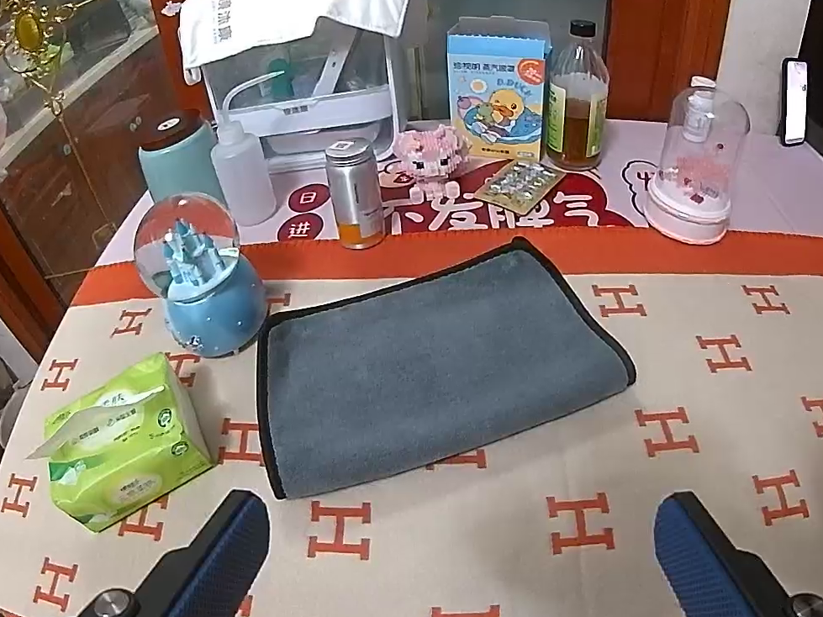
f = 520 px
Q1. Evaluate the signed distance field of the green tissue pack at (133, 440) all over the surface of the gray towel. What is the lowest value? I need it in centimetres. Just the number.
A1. 4.2

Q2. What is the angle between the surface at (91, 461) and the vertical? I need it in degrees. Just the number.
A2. 76

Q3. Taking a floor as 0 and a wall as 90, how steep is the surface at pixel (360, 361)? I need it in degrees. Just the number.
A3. 1

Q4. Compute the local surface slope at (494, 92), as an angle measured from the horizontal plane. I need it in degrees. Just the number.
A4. 90

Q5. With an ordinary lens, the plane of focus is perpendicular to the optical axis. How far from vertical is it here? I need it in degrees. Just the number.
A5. 46

